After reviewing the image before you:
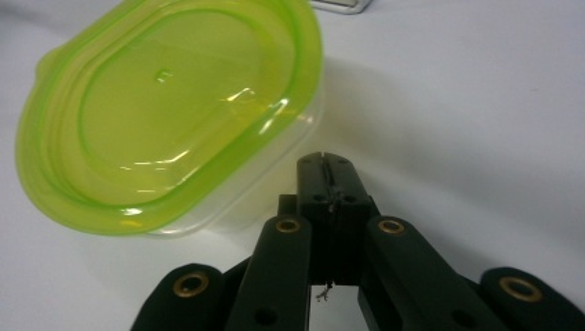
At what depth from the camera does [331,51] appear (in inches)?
6.44

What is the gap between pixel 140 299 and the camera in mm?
129

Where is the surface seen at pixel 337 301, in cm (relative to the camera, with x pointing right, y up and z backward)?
(1.6, -4.6, -10.2)

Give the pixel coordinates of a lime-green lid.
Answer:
(171,104)

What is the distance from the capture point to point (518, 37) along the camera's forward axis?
13.8 centimetres

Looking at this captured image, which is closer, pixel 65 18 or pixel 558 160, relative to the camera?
pixel 558 160

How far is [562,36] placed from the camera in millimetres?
132

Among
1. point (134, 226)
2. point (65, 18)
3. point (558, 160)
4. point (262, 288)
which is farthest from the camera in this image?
point (65, 18)

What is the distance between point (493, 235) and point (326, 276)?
0.068m

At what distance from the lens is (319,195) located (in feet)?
0.265

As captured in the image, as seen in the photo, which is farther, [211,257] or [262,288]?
[211,257]

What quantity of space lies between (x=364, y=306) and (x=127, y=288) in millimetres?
111

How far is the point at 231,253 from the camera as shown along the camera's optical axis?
0.418ft

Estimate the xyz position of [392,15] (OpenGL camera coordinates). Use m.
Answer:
(0.055, 0.082, -0.163)

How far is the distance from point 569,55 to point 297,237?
0.480 ft

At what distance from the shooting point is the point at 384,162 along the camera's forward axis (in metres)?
0.128

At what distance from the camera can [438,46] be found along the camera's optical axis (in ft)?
0.482
